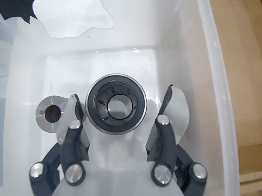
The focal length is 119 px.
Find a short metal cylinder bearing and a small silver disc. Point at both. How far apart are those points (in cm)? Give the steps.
Short metal cylinder bearing: pixel (117, 107), depth ≈ 16.8 cm
Small silver disc: pixel (49, 115), depth ≈ 12.2 cm
Offset in the image plane ≈ 6.8 cm
Depth offset = 16.8 − 12.2 = 4.6 cm
Straight-line distance = √(offset in the image plane² + depth offset²) = √(6.8² + 4.6²) = 8.2 cm
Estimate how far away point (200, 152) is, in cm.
8.7
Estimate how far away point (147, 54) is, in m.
0.178
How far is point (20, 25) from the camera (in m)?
0.123
